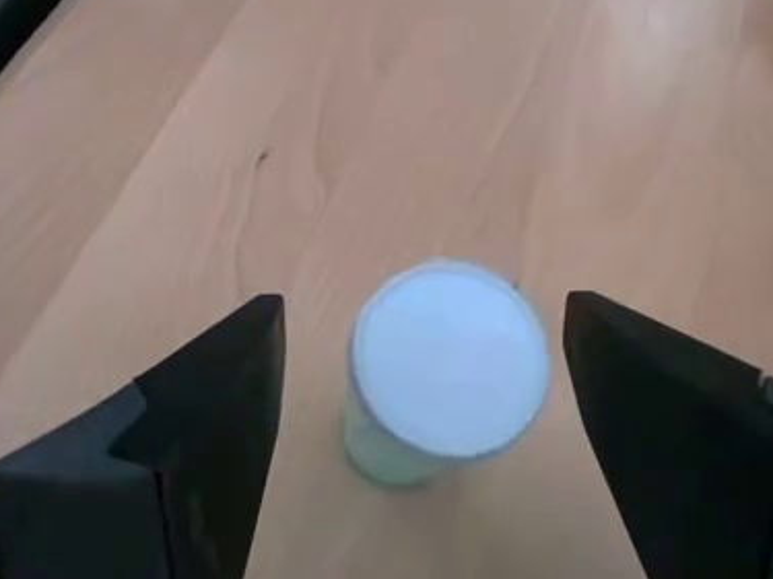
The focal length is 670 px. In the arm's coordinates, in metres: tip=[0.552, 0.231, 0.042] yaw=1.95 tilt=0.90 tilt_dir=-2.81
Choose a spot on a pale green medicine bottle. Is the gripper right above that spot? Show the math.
Pale green medicine bottle: pixel (438, 384)
Spot straight below the gripper: (439, 326)
Gap right in the image: about -0.003 m
Gap up in the image: about -0.015 m
Image right, in the arm's axes = (cos(yaw), sin(yaw)) = (cos(1.95), sin(1.95)) = (-0.370, 0.929)
Image up, in the arm's axes = (-sin(yaw), cos(yaw)) = (-0.929, -0.370)
Move = gap right * image right + gap up * image up = -0.003 * (-0.370, 0.929) + (-0.015) * (-0.929, -0.370) = (0.015, 0.003) m
Target = tip + move = (0.552, 0.231) + (0.015, 0.003) = (0.567, 0.234) m
Length of the move = sqrt(0.015^2 + 0.003^2) = 0.015 m
Lined up (within 0.02 m)? 0.015 < 0.02, so yes
